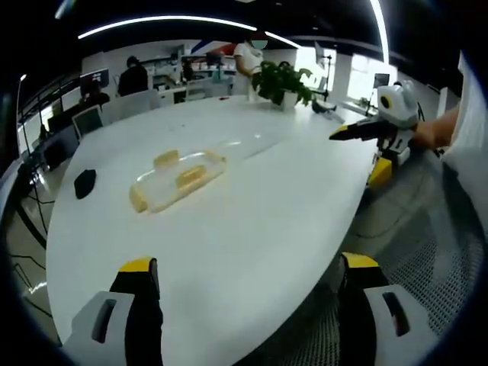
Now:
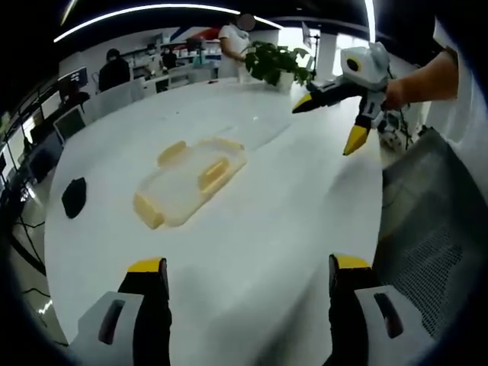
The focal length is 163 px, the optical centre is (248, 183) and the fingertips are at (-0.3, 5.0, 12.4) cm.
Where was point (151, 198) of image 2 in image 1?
[141, 190]
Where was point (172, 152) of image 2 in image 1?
[165, 157]
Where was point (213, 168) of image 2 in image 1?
[189, 172]
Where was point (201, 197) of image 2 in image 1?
[179, 193]
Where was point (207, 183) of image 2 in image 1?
[183, 183]
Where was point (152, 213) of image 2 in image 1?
[139, 201]
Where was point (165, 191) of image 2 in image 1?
[154, 187]
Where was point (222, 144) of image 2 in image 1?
[208, 155]
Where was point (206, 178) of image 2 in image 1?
[182, 179]
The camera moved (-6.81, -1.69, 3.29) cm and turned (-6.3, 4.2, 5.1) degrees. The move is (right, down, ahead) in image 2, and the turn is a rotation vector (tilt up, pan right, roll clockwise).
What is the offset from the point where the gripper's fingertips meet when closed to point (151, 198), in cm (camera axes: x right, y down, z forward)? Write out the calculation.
Match in image 1: (141, 190)
Lens distortion: too large to triangulate
Depth ≈ 20.4 cm
Right of the camera ≈ -13.9 cm
Down from the camera ≈ 2.1 cm
Offset = (right, down, depth) − fingertips = (-13.9, 2.1, 20.4) − (-0.3, 5.0, 12.4) = (-13.6, -2.9, 8.0) cm
Would closing now pinch that exact spot? no
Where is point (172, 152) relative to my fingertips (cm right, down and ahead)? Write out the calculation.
Match in image 1: (165, 157)
Lens distortion: too large to triangulate
Depth ≈ 24.2 cm
Right of the camera ≈ -12.3 cm
Down from the camera ≈ -5.2 cm
Offset = (right, down, depth) − fingertips = (-12.3, -5.2, 24.2) − (-0.3, 5.0, 12.4) = (-12.0, -10.2, 11.8) cm
Would closing now pinch that exact spot? no
